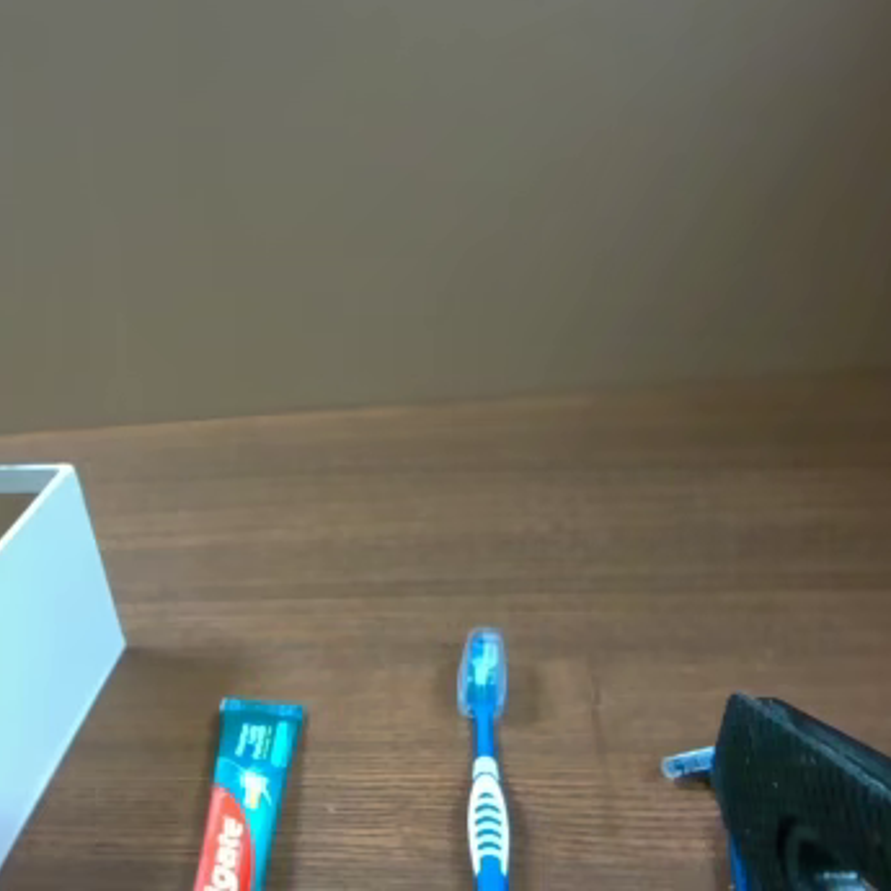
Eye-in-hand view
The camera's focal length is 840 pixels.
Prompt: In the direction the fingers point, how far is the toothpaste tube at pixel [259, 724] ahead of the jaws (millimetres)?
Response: Approximately 183 millimetres.

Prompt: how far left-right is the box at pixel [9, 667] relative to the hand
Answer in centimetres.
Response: 12.2 centimetres left, roughly.

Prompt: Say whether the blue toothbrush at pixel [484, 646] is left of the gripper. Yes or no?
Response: No.

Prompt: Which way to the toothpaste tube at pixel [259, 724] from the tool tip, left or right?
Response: My answer: left.

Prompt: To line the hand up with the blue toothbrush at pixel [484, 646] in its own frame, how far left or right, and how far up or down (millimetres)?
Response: Aligning the claw with the blue toothbrush at pixel [484, 646] in the gripper's frame takes 60 millimetres right and 155 millimetres down.

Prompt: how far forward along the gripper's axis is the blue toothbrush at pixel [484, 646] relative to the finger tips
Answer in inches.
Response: About 8.0 inches, forward only.

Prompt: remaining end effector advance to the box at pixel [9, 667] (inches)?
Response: 6.7 inches.

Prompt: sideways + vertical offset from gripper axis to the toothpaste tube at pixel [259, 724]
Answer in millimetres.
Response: Move the gripper 32 millimetres left and 178 millimetres down.

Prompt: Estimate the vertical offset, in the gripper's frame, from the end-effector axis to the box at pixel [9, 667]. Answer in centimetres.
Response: In the gripper's own frame, the vertical correction needed to align with the box at pixel [9, 667] is 13.9 centimetres down.

